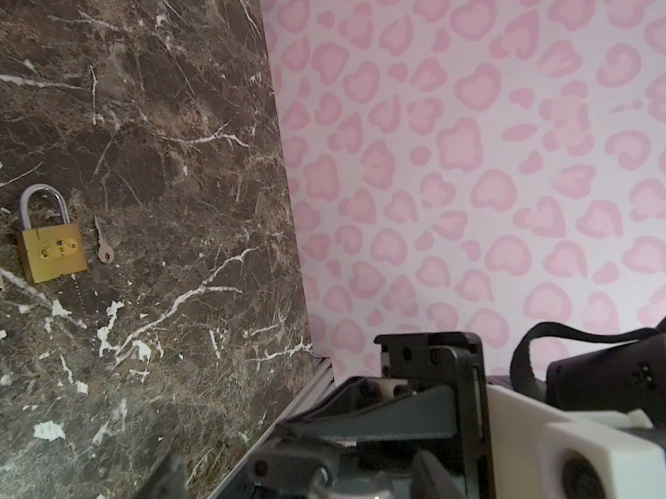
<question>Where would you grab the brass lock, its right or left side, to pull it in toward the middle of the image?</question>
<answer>right</answer>
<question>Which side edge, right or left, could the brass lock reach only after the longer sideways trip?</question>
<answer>right</answer>
